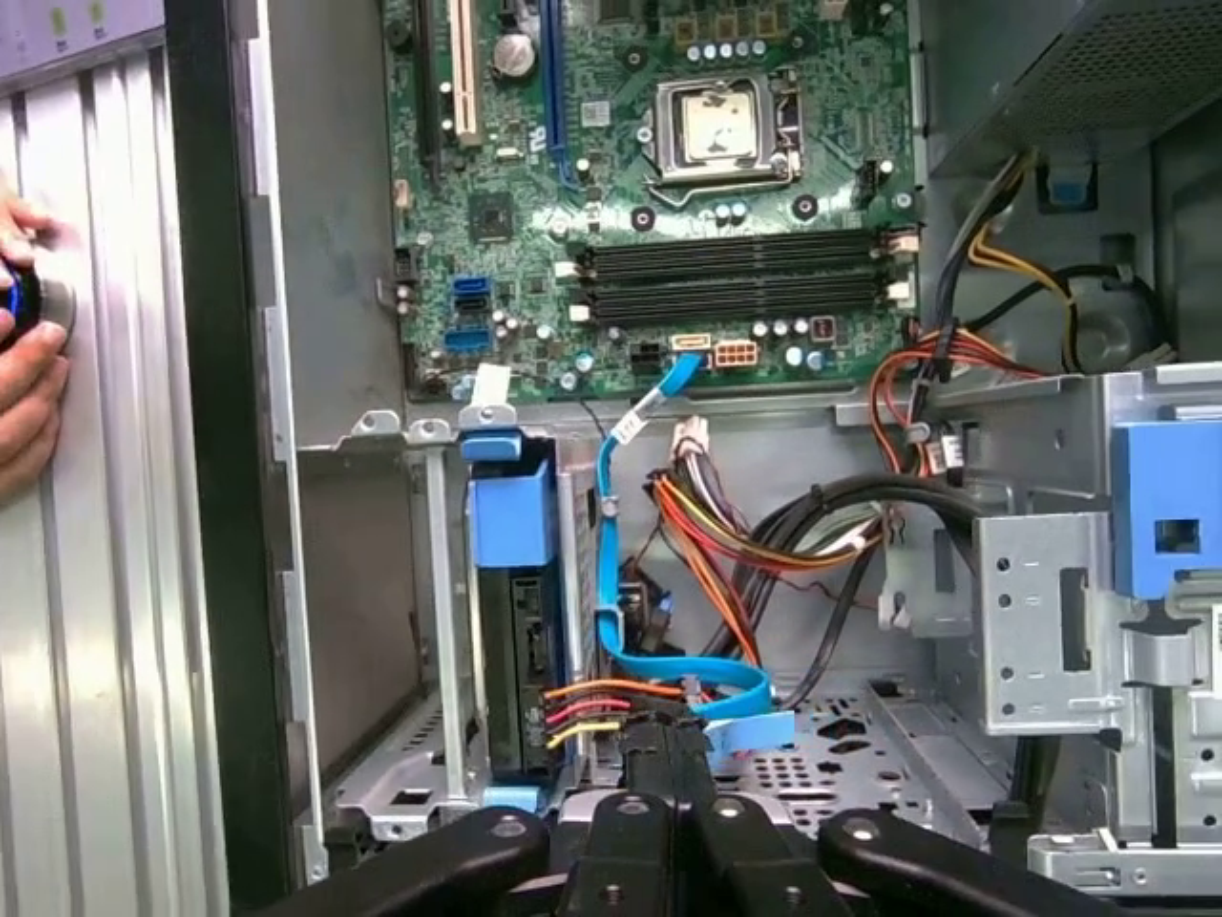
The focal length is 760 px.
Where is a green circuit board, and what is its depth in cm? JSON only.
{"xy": [503, 211], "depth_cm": 36.4}
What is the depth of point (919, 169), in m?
0.356
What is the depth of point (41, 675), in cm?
41.6
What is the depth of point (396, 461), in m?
0.368
